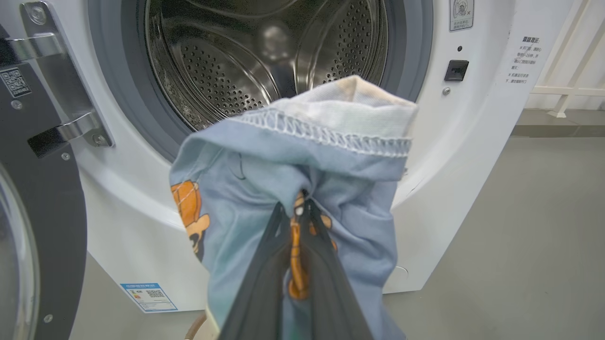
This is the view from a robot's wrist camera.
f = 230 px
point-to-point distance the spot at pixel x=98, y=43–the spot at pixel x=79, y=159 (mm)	132
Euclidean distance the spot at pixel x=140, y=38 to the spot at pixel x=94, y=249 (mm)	287
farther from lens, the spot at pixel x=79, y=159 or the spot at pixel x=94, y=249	spot at pixel x=94, y=249
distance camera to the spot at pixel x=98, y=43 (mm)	200
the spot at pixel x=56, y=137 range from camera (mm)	207
